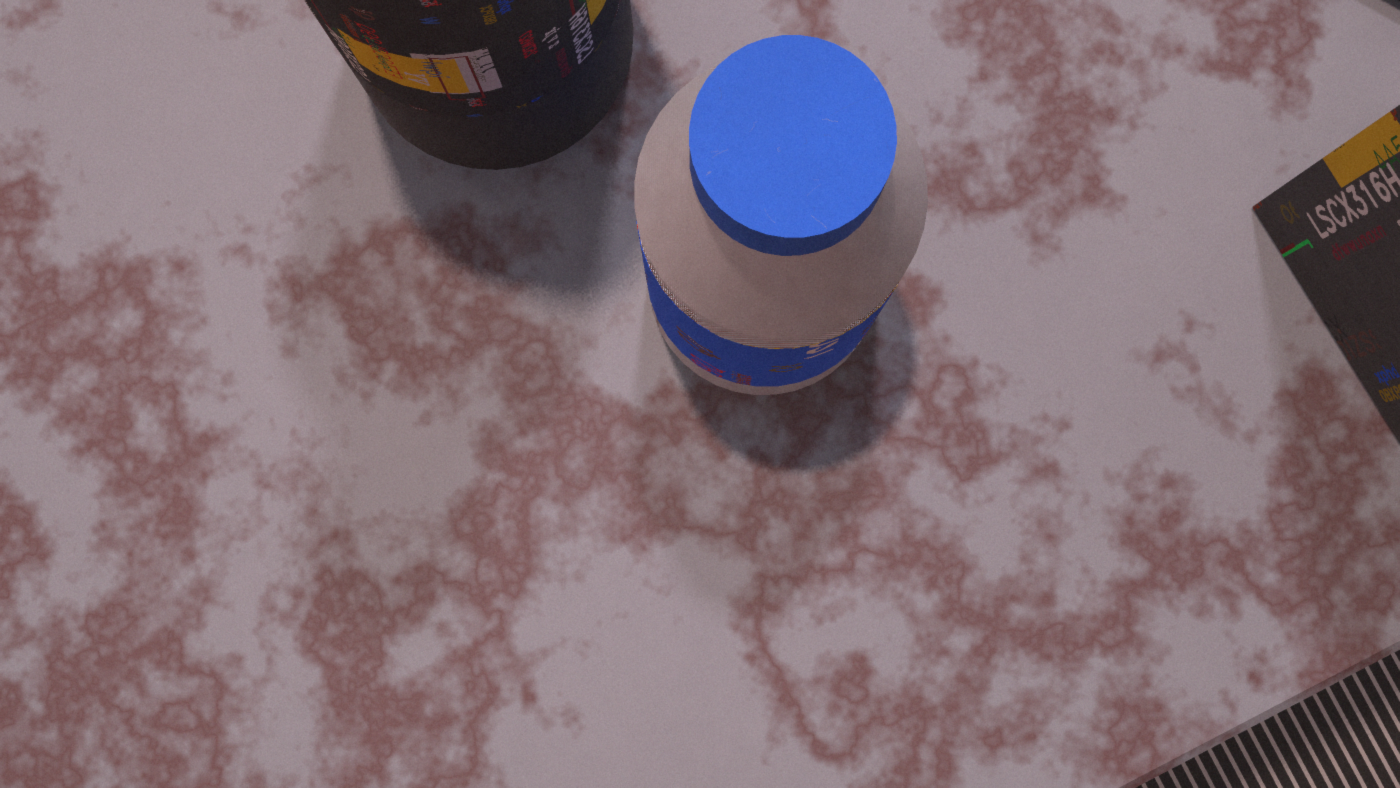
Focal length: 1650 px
What depth would a depth sensor at the camera report for the bottle at x=777, y=213? A rough figure will do. Reply in plain English. Somewhere near 24 cm.
Please report the distance between the lens and point x=854, y=122. A rough figure will do. Reply in plain English. The depth is 24 cm.
Checking: how far is point x=831, y=187 from my camera right now? A rough figure will do. Reply in plain English. Looks like 24 cm.
Measure point x=799, y=62 to the bottle at x=777, y=213, straight line. A rough figure will do. Reply in plain English. Straight line: 2 cm.
